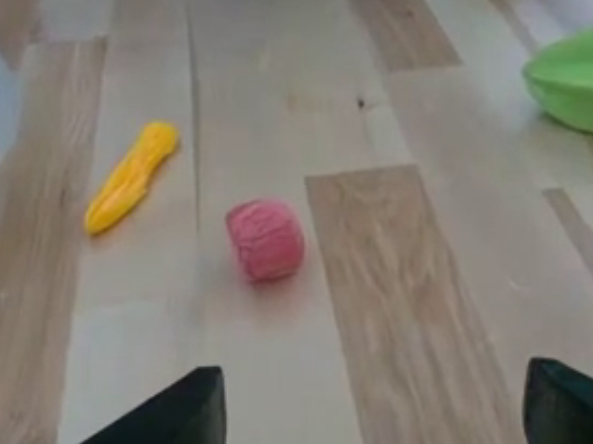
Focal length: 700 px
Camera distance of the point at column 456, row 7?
approx. 40.4 cm

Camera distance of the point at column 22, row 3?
approx. 43.5 cm

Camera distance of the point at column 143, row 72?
approx. 36.4 cm

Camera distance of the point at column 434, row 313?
approx. 23.6 cm

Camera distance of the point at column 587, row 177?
approx. 28.5 cm

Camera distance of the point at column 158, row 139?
approx. 30.3 cm

